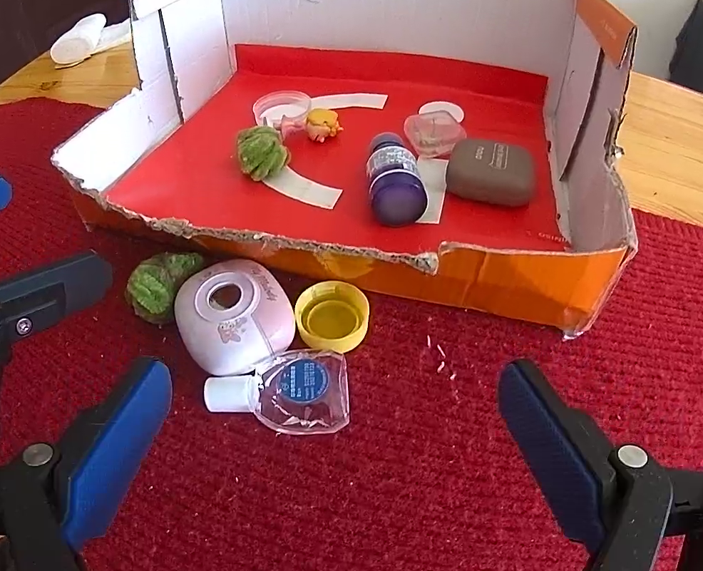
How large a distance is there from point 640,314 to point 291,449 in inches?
6.81

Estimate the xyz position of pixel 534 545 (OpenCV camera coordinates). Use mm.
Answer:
(65, 94, 127)

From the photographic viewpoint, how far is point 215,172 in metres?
0.248

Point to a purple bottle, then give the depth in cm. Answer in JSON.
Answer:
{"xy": [394, 179], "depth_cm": 20.0}

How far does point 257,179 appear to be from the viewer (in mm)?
237

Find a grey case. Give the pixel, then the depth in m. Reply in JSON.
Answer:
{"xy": [493, 172], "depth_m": 0.214}

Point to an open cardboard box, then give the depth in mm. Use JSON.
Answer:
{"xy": [478, 279], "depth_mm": 151}

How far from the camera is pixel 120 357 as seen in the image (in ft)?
0.579

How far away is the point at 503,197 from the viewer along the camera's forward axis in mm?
214

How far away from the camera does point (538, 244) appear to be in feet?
0.652

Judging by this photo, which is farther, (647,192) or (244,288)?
(647,192)

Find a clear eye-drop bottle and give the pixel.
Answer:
(296,393)

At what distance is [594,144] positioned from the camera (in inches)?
7.70

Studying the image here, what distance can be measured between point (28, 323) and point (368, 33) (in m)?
0.300

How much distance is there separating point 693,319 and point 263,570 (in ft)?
0.747

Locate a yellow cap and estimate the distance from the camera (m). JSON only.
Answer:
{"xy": [334, 314], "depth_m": 0.185}

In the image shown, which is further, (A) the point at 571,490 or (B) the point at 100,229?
(B) the point at 100,229

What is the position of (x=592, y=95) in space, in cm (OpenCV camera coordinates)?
(13.6, -10.1, 20.2)

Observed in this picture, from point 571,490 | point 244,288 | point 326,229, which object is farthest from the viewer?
point 326,229

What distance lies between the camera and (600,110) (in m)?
0.188

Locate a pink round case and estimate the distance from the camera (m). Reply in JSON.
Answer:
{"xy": [234, 314], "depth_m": 0.162}

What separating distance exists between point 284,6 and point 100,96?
20.9 cm

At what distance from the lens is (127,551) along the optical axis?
0.125 m
